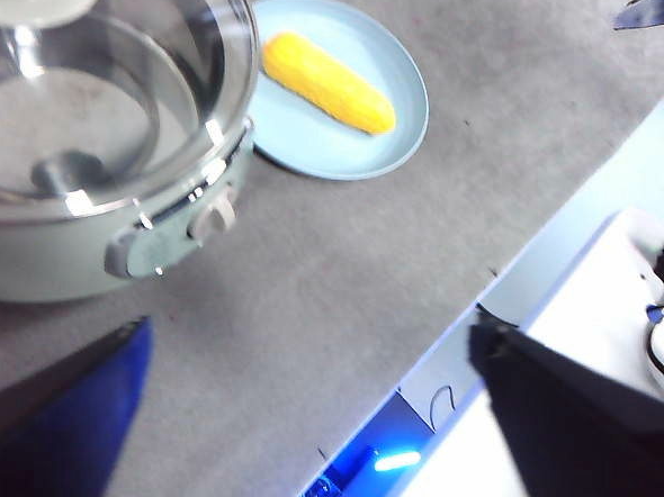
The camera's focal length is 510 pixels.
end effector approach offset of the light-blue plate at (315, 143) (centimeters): 34.1
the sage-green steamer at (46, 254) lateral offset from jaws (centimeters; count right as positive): -13.1
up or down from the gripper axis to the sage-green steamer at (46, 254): down
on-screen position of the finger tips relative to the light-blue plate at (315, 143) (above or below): below
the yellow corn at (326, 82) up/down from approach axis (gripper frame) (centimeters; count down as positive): -3.4
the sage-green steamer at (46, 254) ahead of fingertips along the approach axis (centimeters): 12.6
